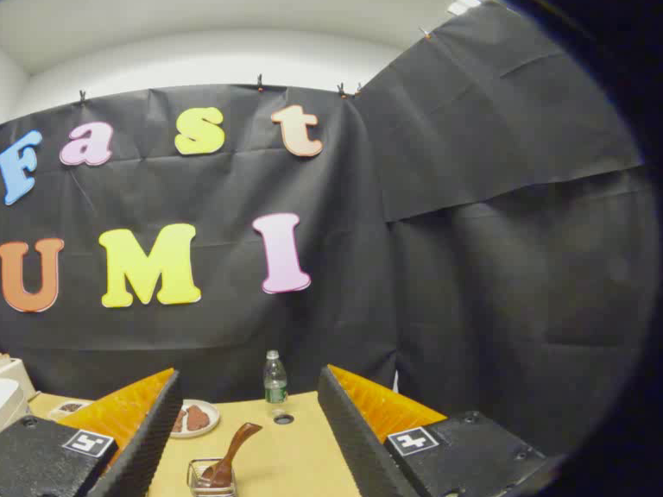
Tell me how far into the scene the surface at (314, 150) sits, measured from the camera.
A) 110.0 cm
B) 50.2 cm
A

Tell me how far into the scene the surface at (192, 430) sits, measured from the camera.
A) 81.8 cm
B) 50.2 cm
B

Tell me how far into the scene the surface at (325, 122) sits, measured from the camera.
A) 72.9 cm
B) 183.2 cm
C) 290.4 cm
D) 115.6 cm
D

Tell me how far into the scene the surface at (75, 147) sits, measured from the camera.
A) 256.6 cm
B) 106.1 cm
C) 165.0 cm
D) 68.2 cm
D

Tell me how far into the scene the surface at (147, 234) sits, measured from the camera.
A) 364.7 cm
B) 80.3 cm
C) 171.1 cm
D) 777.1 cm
B

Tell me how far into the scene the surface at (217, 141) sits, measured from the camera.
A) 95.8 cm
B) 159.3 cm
A

